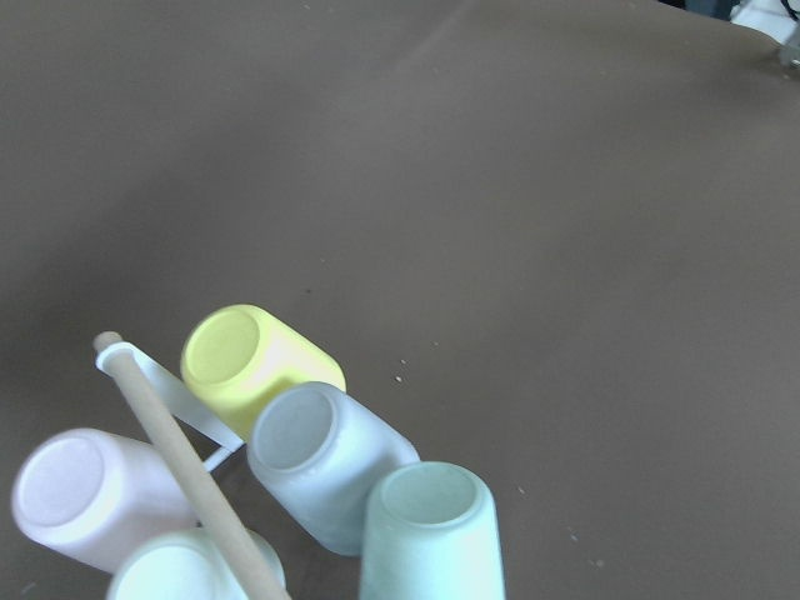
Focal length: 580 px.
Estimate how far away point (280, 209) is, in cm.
56.3
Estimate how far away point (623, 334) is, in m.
0.438
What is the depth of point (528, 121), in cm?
56.1
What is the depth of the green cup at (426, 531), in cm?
25.7
